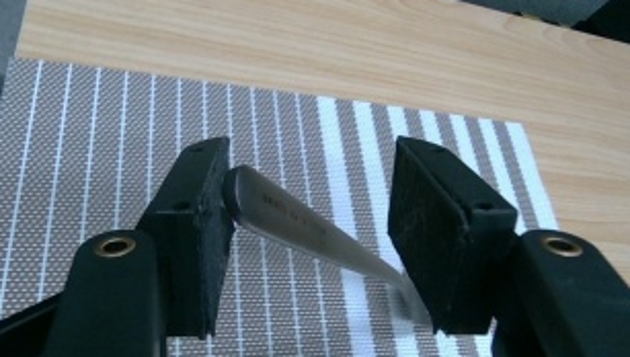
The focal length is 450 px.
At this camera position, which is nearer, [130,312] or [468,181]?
[130,312]

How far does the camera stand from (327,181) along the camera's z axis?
0.23 metres

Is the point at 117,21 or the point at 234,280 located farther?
the point at 117,21

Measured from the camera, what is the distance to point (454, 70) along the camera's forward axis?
12.23 inches

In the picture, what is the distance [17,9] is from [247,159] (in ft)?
3.40

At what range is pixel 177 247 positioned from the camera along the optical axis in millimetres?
78

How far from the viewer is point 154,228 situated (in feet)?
0.25

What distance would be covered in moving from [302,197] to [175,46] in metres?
0.11

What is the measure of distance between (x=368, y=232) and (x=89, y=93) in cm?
15.1

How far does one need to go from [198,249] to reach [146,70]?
17.0cm

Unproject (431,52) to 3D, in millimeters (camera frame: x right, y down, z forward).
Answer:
(79, -86, 311)

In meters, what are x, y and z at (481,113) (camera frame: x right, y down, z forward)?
(0.108, -0.042, 0.301)

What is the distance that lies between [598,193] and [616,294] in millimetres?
284

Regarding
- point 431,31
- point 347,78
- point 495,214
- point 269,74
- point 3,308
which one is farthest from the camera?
point 431,31

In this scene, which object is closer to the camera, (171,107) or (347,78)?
(171,107)

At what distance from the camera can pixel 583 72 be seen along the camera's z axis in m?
0.37

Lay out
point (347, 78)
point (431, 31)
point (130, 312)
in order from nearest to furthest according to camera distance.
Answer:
point (130, 312), point (347, 78), point (431, 31)

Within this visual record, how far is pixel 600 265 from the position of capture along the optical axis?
0.234 ft

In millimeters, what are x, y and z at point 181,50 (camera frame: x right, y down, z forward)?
(-71, -68, 234)

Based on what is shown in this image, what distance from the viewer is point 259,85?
0.797 feet

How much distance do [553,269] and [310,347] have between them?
13.9 centimetres

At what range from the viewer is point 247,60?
248mm

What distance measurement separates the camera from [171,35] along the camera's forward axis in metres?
0.24
